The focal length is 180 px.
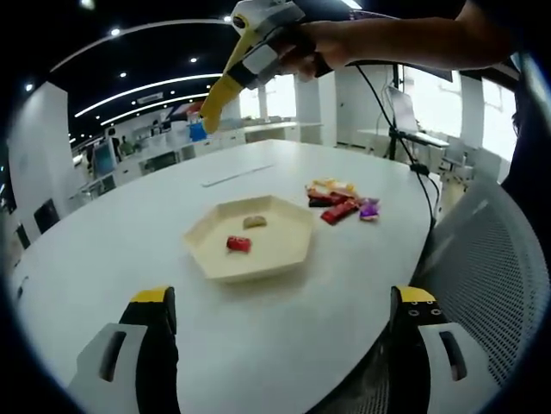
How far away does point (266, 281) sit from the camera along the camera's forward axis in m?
0.230

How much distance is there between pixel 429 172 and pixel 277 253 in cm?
71.1

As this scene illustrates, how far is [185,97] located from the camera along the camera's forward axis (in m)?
4.793

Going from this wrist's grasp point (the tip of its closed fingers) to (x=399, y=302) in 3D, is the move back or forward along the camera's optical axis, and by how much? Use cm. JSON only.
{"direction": "back", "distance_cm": 4.4}

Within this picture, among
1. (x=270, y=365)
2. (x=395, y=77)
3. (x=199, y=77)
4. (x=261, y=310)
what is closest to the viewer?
(x=270, y=365)

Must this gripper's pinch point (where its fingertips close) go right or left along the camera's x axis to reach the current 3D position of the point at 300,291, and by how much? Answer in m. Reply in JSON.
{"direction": "right", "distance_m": 0.025}

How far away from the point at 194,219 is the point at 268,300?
271 mm

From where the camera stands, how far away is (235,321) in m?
0.176

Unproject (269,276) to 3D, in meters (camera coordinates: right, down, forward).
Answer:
(-0.016, 0.089, 0.236)

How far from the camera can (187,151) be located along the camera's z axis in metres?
2.374

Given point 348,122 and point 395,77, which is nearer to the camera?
point 395,77

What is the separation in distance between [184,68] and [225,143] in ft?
11.099

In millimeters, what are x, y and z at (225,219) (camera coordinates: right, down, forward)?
(-113, 17, 357)

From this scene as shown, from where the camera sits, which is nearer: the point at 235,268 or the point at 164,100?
the point at 235,268

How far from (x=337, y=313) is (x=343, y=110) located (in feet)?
17.740

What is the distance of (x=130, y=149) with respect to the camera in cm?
376.4

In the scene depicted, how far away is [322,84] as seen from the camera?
3.568 m

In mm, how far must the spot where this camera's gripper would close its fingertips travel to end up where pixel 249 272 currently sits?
89

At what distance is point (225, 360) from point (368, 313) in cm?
16.5

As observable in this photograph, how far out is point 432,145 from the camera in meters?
0.572

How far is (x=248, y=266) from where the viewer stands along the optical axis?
24.7 cm

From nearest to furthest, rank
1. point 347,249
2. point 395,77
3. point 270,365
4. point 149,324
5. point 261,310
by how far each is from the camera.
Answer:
point 149,324 < point 270,365 < point 261,310 < point 347,249 < point 395,77

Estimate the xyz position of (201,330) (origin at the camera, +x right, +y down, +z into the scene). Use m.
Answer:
(-0.092, 0.137, 0.161)

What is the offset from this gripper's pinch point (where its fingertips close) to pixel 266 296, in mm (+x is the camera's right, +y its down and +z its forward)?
(-17, 55, 84)

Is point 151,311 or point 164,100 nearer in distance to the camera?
point 151,311

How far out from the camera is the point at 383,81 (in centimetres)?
317.8

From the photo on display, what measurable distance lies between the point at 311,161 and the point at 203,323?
68.4cm
